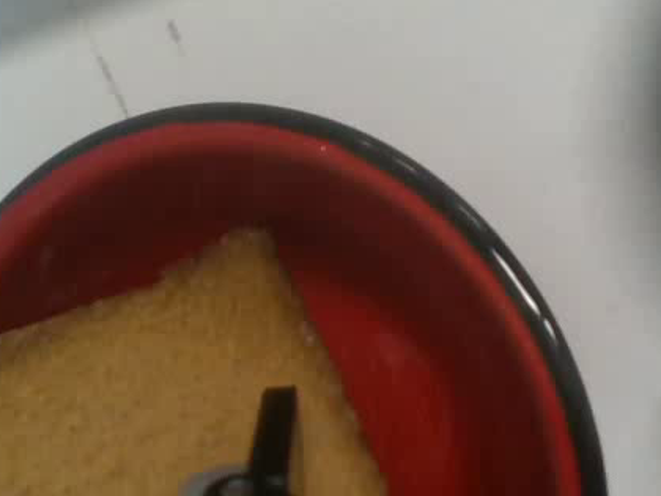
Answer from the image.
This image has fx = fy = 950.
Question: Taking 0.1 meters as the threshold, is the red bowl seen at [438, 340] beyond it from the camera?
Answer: yep

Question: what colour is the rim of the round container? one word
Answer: Black

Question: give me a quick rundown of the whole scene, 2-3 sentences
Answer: A round dish, red inside with a dark rim, sits on a pale surface with a yellowish-tan, sponge-like piece in it. A dark narrow part and something grey poke in at the bottom edge. The image is a bit blurry, with a dark blurred patch at the right edge.

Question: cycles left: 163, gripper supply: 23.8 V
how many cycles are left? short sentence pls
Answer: There are 163 cycles left.

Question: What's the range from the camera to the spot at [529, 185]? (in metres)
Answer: about 0.225 meters

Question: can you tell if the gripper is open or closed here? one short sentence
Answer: I can't tell, since only a dark piece at the bottom edge is in view and it may or may not be part of the gripper.

